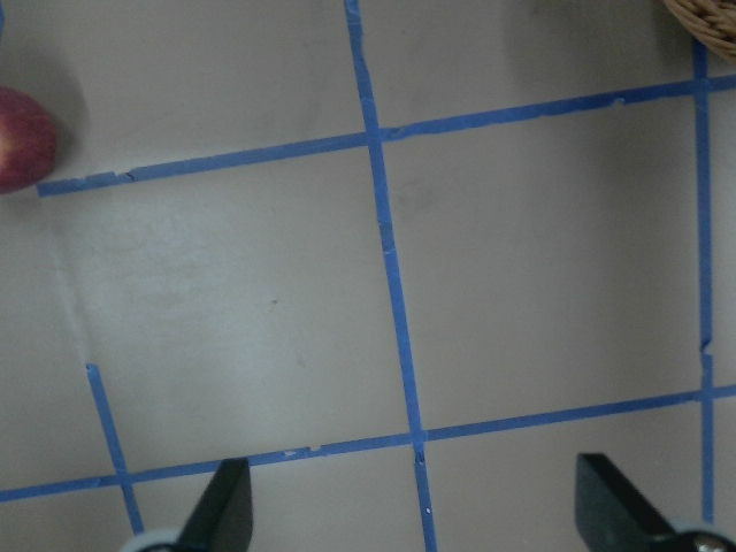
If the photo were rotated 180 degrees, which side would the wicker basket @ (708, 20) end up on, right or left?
left

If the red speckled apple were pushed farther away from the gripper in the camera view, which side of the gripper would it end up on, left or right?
left

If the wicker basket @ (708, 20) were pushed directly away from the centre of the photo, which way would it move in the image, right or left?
right

